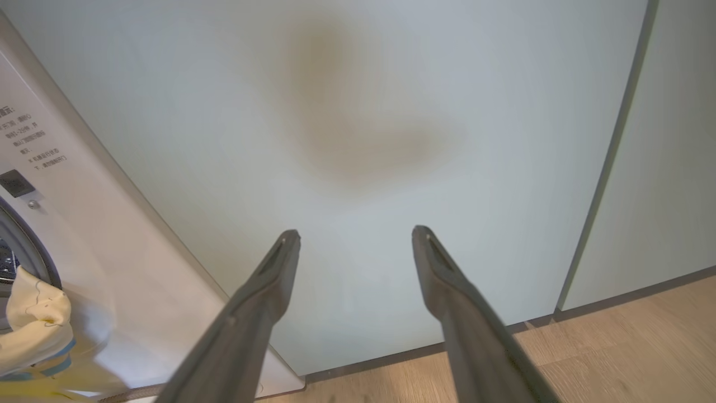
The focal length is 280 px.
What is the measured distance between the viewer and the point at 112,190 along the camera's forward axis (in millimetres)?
216

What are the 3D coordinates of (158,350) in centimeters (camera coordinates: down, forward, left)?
(19.6, 35.2, 26.0)

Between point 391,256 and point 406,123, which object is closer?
point 406,123

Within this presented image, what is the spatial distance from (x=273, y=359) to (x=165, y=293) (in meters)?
0.19

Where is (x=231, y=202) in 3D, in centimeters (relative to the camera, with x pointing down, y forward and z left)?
(0.2, 23.7, 10.7)

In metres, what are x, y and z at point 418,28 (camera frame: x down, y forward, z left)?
(-0.114, 0.179, -0.041)

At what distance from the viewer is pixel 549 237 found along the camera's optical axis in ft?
1.02

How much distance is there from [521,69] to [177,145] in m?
0.26

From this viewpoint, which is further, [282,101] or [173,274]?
[173,274]

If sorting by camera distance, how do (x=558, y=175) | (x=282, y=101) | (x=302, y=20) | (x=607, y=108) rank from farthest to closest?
(x=558, y=175) > (x=607, y=108) > (x=282, y=101) > (x=302, y=20)

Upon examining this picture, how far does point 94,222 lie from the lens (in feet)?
0.76

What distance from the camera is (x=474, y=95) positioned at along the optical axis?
0.21 m

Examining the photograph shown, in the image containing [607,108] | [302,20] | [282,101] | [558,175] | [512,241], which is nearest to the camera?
[302,20]

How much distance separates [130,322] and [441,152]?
393 mm

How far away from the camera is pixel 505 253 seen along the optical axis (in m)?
0.32

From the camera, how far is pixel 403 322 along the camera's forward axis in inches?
14.83

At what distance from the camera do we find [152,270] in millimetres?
270

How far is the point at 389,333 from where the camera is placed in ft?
1.28

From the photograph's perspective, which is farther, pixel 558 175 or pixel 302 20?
pixel 558 175

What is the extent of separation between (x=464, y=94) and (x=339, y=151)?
10.6cm

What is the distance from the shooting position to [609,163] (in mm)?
263

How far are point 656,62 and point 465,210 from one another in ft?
0.64

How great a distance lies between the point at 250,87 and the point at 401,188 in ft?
0.48
